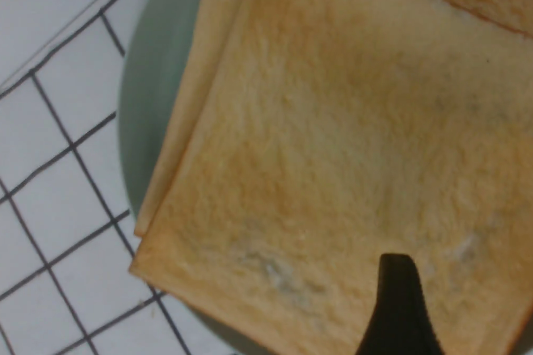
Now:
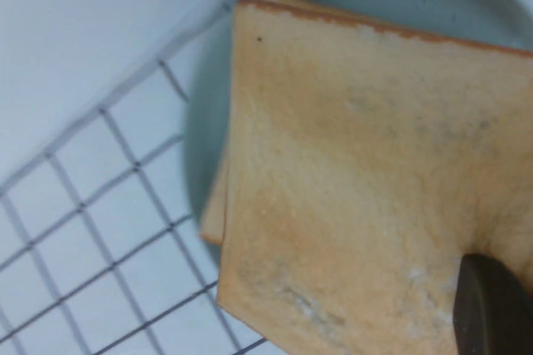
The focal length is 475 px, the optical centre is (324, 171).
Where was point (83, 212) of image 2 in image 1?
[10, 199]
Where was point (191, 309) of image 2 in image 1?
[140, 320]
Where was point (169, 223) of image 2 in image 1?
[110, 217]
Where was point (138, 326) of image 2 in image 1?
[80, 338]
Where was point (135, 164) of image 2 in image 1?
[70, 142]
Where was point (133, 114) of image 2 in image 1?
[66, 79]
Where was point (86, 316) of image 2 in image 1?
[18, 322]
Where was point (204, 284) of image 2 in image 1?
[155, 290]
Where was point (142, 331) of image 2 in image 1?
[84, 343]
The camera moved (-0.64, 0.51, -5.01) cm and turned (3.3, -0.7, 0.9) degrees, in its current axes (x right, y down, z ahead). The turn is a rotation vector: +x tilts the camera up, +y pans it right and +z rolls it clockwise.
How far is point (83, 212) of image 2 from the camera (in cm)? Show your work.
In image 1: (10, 199)
Lens distortion: small
With the camera's turn undone = (10, 199) rotated by (-3.3, 0.7, -0.9) degrees = (17, 231)
Shift in x = 17 − 83 = -66 px
Pixels from centre = 17 − 324 = -307 px
Depth = (focal length × move right − pixels from centre × move ahead) ÷ shift = (475 × (-0.64) − (-307) × (-5.01)) ÷ (-66) = (-304 − 1538.07) ÷ (-66) = -1842.07 ÷ (-66) = 27.9 cm
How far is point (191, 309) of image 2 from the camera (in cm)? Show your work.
In image 1: (140, 320)
Lens distortion: small
With the camera's turn undone = (140, 320) rotated by (-3.3, 0.7, -0.9) degrees = (146, 353)
Shift in x = 146 − 191 = -45 px
Pixels from centre = 146 − 324 = -178 px
Depth = (focal length × move right − pixels from centre × move ahead) ÷ shift = (475 × (-0.64) − (-178) × (-5.01)) ÷ (-45) = (-304 − 891.78) ÷ (-45) = -1195.78 ÷ (-45) = 26.6 cm
